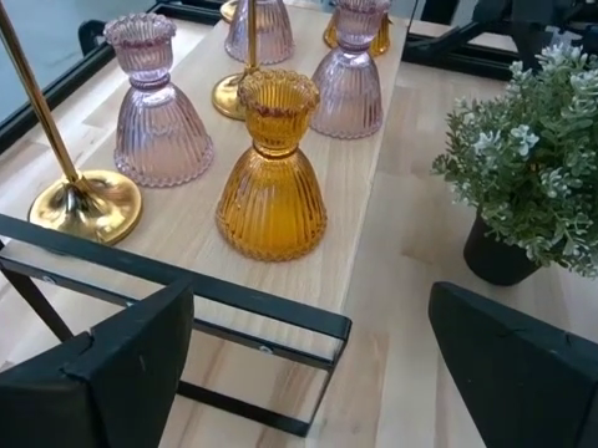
farther of the surface at [422, 210] and the surface at [117, 37] ... The surface at [422, 210].
farther-by the surface at [324, 122] vs the surface at [62, 225] ... 10 cm.
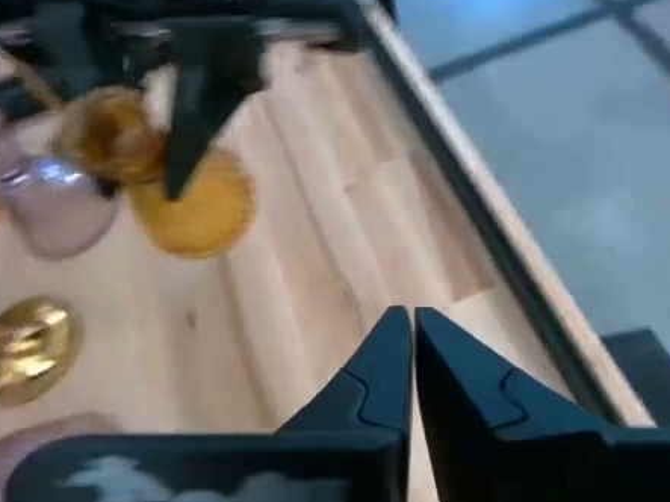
farther of the surface at [617, 105] and the surface at [433, 5] ... The surface at [433, 5].
farther-by the surface at [537, 180] vs the surface at [316, 161] ... 93 cm.
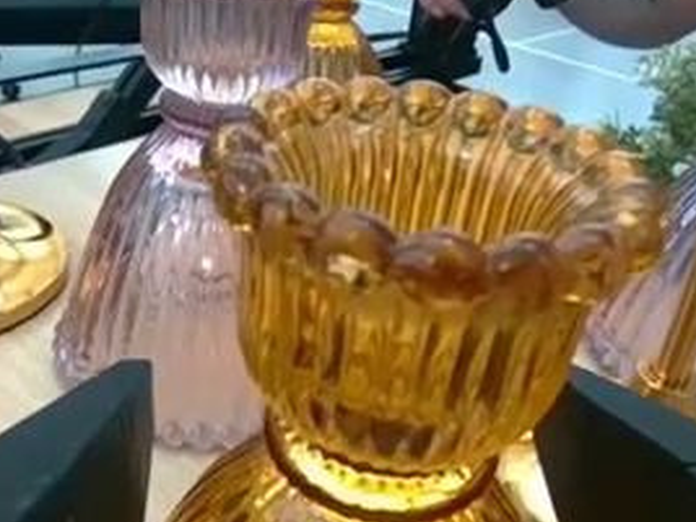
farther of the surface at [112, 294] and the surface at [310, 120] ... The surface at [112, 294].
farther-by the surface at [172, 162] vs the surface at [692, 494] ... 8 cm.
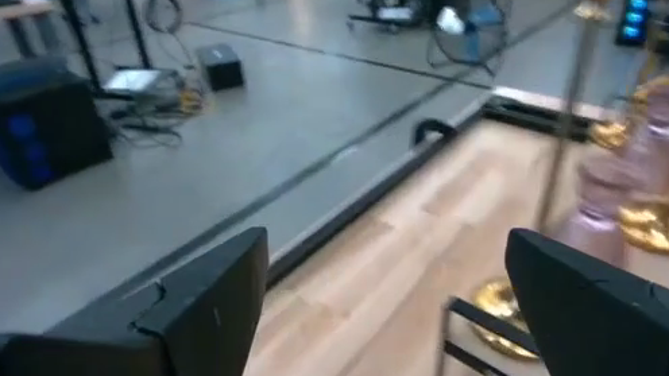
farther of the surface at [567, 293] and the surface at [41, 86] ... The surface at [41, 86].
